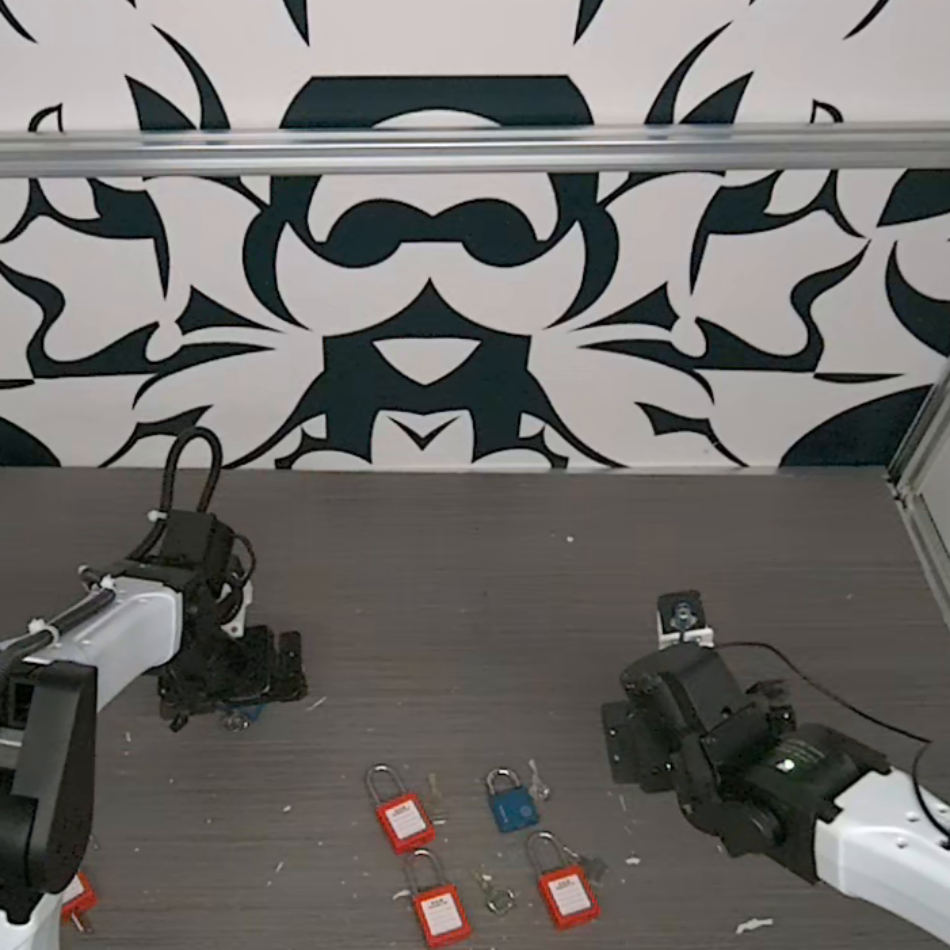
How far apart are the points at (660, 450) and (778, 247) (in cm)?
29.0
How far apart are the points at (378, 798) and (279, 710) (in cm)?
14.3
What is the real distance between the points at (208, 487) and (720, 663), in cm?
50.2
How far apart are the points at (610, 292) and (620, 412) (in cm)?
16.8
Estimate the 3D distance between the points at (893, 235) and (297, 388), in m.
0.649
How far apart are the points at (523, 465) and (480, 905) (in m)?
0.580
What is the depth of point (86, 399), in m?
1.210
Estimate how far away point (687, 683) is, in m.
0.641
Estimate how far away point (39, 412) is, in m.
1.216
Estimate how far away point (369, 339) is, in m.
1.150
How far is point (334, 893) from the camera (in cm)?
91.3
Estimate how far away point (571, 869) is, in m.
0.919
